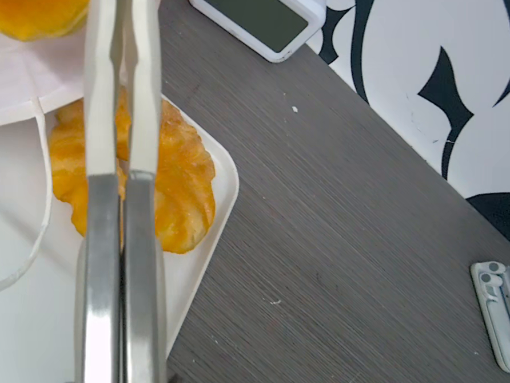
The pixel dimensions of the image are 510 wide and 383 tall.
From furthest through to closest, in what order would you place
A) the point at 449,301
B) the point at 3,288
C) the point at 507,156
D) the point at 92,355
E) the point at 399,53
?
the point at 507,156
the point at 399,53
the point at 449,301
the point at 3,288
the point at 92,355

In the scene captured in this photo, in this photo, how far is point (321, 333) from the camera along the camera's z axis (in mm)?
385

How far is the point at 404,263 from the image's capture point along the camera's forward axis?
0.498 meters

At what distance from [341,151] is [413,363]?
213mm

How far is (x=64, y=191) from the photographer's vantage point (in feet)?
0.769

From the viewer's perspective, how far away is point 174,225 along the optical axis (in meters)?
0.272

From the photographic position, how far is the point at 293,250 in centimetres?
39.8

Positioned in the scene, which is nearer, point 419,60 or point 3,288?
point 3,288

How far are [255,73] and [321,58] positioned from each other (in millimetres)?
163

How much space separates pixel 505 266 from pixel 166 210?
453mm

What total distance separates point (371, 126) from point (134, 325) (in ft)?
1.710

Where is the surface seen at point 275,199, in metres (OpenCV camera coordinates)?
(0.014, 0.008, 0.406)

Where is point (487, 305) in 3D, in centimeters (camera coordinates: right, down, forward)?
(24.2, 11.9, 54.8)

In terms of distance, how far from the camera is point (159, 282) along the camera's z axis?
0.076m

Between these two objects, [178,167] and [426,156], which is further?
[426,156]

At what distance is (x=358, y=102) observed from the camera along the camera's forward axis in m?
0.561

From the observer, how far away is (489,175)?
64.1 centimetres

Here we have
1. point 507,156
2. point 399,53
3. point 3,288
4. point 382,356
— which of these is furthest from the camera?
point 507,156

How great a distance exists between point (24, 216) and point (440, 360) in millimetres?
433

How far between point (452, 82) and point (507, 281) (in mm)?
225

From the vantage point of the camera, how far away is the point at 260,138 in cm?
42.4

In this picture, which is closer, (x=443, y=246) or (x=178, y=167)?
(x=178, y=167)

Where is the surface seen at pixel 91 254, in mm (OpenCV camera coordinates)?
(-31, 12, 70)
